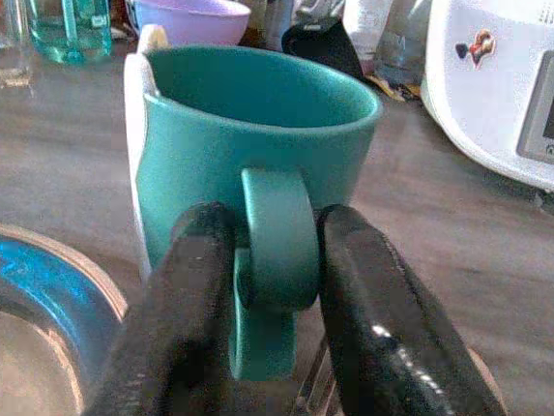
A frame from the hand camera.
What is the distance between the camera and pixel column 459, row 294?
18.5 cm
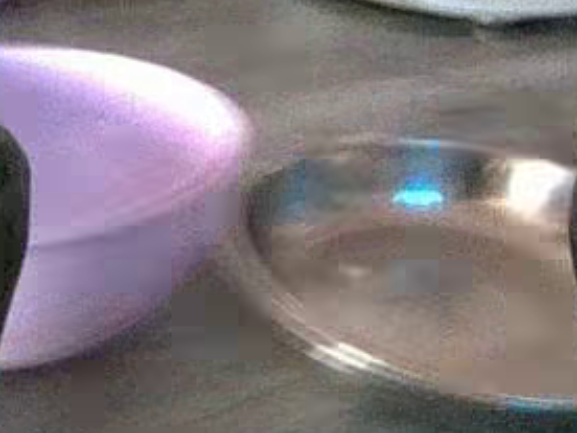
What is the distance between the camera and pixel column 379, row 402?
24.5 cm
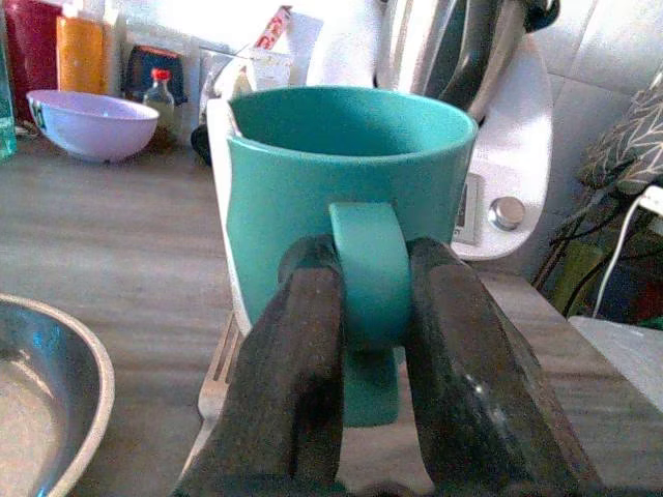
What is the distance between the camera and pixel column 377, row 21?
49.8 cm
